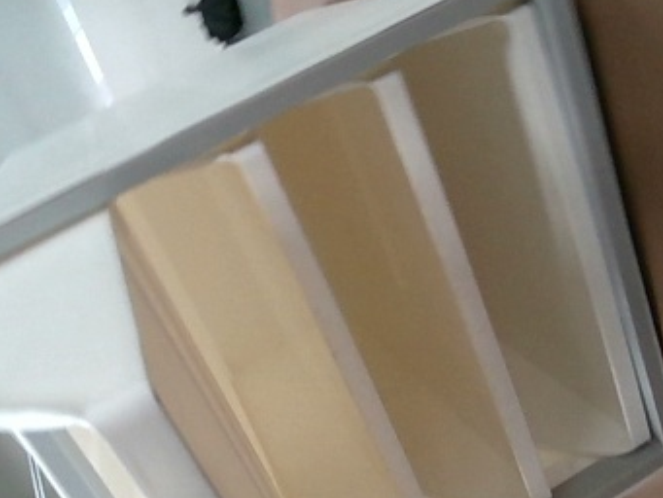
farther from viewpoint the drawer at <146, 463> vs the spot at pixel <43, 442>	The spot at pixel <43, 442>
